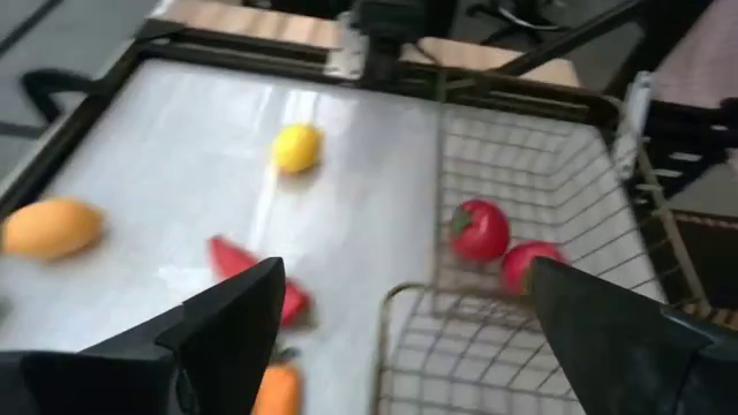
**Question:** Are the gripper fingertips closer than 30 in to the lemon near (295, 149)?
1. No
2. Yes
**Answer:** 2

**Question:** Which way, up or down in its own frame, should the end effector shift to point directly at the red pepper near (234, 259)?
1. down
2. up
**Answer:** 1

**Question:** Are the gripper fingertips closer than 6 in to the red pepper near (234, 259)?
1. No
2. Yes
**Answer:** 1

